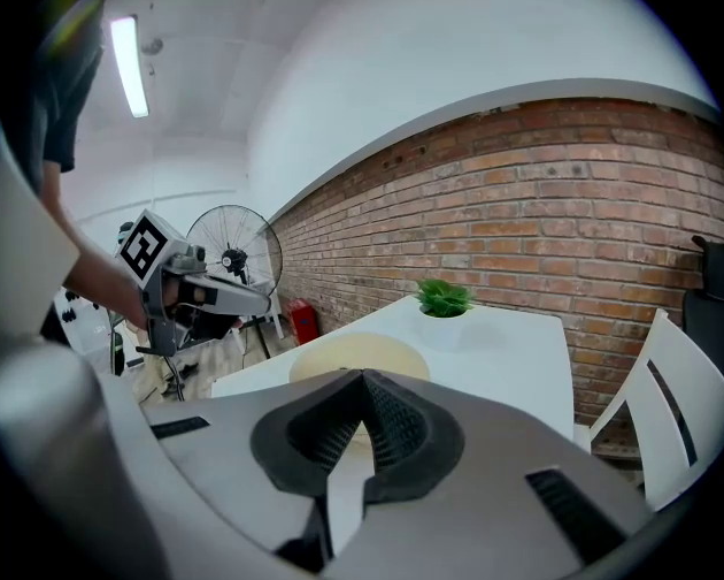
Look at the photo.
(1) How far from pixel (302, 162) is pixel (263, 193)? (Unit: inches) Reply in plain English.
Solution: Approximately 42.3in.
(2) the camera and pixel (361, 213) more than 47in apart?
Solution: No.
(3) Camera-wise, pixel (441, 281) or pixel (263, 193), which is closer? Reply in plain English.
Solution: Pixel (441, 281) is in front.
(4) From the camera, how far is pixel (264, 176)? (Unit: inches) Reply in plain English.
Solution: Looks like 63.4in.
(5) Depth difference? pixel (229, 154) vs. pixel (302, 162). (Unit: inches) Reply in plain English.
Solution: Close to 37.4in.
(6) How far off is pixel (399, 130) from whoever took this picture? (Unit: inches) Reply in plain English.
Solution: About 20.2in from the camera.
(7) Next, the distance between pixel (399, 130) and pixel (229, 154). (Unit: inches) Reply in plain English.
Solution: Estimated: 121.9in.
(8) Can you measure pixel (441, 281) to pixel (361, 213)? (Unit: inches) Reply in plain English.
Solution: ~28.2in
